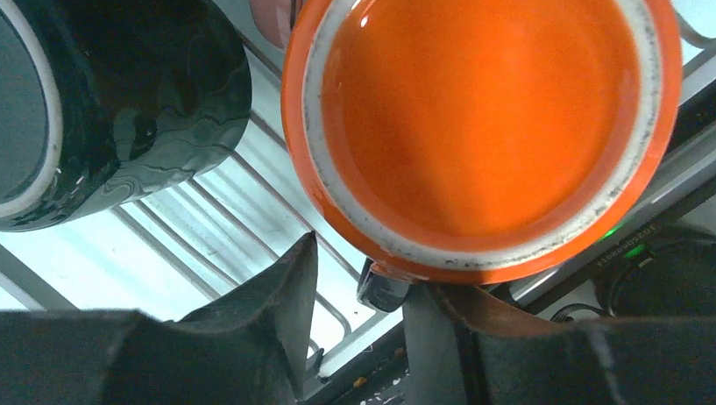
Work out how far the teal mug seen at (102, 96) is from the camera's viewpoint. 9.6 centimeters
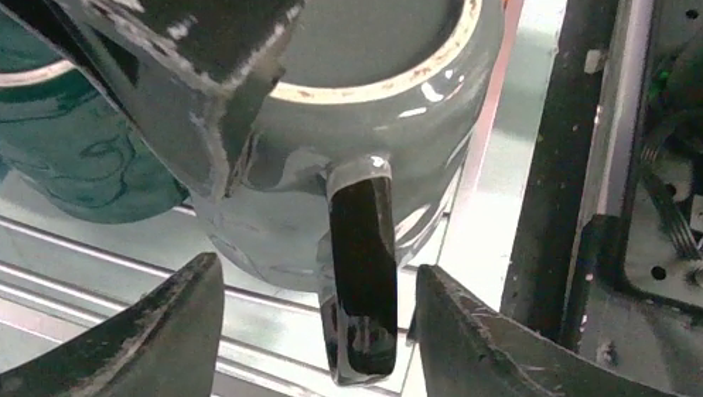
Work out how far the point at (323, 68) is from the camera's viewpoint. 12.7 centimeters
